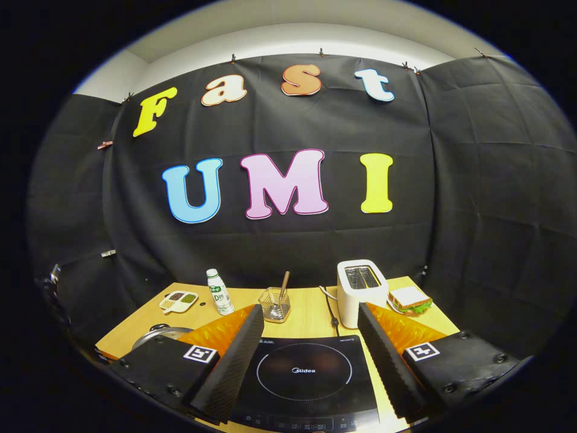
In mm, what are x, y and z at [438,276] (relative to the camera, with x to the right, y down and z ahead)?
(817, 378, 784)

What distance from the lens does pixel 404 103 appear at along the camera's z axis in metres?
0.75

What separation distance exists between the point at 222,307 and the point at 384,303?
1.702 feet

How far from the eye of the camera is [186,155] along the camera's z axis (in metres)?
0.80

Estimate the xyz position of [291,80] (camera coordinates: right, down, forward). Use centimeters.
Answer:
(-0.9, -78.1, 75.1)

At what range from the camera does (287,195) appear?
2.738 feet

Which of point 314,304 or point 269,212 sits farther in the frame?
point 269,212

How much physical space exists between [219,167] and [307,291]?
71.2 cm

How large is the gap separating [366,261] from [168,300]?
0.83 m

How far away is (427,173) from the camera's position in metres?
0.80

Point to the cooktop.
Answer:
[303, 373]

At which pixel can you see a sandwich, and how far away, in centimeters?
(410, 299), 46.5 centimeters

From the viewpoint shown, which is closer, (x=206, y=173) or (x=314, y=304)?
(x=314, y=304)

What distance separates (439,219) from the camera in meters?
0.80

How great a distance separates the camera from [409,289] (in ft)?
1.72

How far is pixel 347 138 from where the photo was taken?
0.79m

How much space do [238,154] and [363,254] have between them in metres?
0.79

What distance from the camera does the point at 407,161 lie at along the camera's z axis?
795 mm

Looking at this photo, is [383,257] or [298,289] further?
[383,257]
